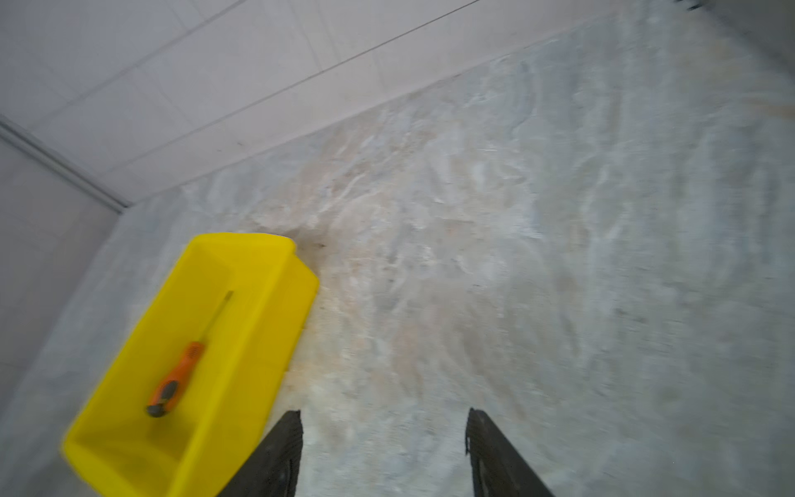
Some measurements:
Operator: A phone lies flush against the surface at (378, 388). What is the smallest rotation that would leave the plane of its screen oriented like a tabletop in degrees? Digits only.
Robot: 0
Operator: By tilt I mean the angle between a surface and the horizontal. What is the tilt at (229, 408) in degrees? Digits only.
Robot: 89
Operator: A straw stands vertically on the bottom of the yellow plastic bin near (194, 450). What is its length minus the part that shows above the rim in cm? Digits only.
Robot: 7.2
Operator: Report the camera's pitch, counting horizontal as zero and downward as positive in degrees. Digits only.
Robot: 50
